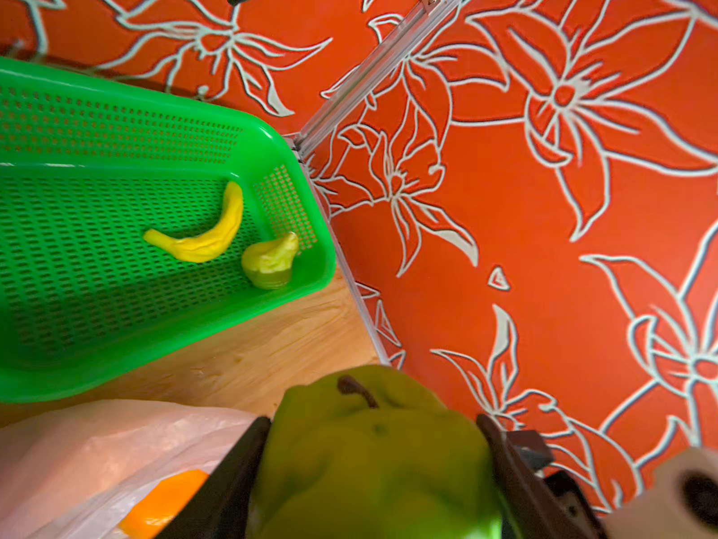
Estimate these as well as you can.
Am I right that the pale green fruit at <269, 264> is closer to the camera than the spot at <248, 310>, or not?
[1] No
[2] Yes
1

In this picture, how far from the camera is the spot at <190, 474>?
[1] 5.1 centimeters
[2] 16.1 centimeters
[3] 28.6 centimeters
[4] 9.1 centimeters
3

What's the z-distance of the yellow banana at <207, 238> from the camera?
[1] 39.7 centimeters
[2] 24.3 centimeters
1

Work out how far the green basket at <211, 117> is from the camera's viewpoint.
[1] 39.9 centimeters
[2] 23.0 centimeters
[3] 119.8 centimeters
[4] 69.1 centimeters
1

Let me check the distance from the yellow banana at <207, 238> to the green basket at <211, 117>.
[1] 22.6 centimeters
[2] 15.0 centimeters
2

